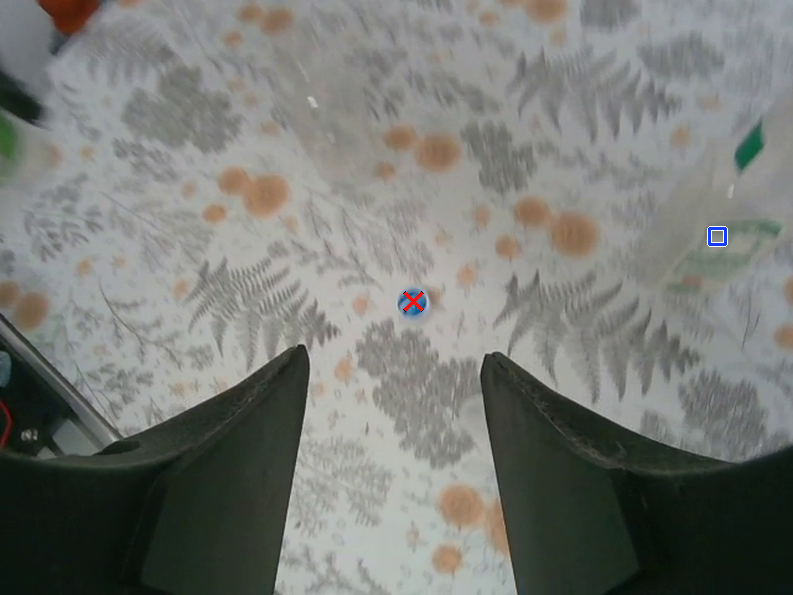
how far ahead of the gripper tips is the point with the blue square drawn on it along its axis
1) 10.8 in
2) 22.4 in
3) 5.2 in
3
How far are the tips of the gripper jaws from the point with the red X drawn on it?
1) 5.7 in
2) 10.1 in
2
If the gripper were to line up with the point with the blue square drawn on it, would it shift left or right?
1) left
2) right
2
